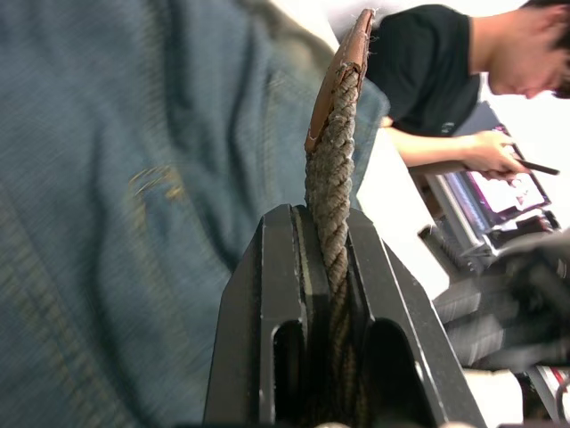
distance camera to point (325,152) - 7.6 cm
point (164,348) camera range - 13.2 cm
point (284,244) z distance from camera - 6.7 cm
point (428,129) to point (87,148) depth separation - 74.8 cm
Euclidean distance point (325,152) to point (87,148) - 11.3 cm
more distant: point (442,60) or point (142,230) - point (442,60)
